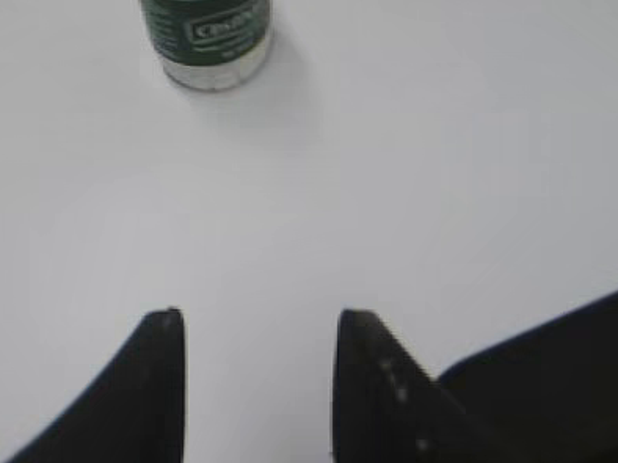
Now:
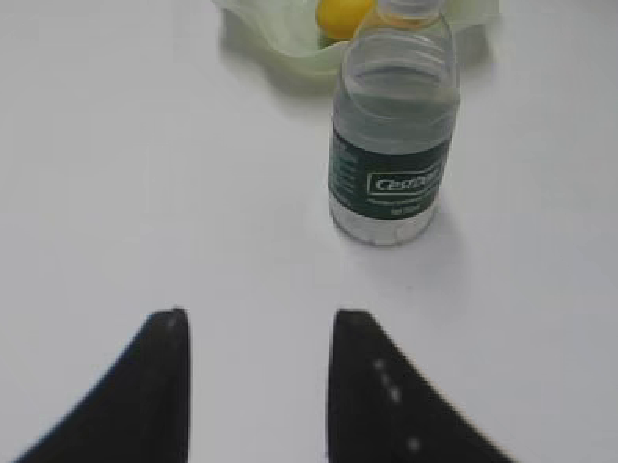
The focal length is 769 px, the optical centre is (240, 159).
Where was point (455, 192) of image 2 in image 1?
[290, 6]
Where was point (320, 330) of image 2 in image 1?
[178, 199]
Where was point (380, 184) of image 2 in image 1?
[201, 31]
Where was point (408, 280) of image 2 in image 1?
[259, 120]
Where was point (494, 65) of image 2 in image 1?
out of view
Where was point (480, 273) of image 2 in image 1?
[330, 94]
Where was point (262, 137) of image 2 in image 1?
out of view
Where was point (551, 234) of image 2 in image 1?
[394, 32]
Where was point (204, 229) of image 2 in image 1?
[29, 120]
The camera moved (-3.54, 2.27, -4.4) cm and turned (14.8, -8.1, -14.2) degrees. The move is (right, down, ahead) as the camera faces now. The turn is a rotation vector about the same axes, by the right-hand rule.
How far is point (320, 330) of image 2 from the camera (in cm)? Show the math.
In image 1: (178, 199)
Lens distortion: small
Corrected for the turn = (178, 199) rotated by (-14.8, 8.1, 14.2) degrees = (252, 400)
Parallax in y = 400 - 330 = 70 px
Pixels from centre = 400 - 159 = 241 px
Depth = (focal length * move down - pixels from centre * move ahead) / parallax = (769 * 2.27 - 241 * (-4.4)) / 70 = (1745.63 - (-1060.4)) / 70 = 2806.03 / 70 = 40.1 cm
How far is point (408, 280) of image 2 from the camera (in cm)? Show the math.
In image 1: (259, 120)
Lens distortion: small
Corrected for the turn = (259, 120) rotated by (-14.8, 8.1, 14.2) degrees = (354, 340)
Parallax in y = 340 - 280 = 60 px
Pixels from centre = 340 - 159 = 181 px
Depth = (focal length * move down - pixels from centre * move ahead) / parallax = (769 * 2.27 - 181 * (-4.4)) / 60 = (1745.63 - (-796.4)) / 60 = 2542.03 / 60 = 42.4 cm
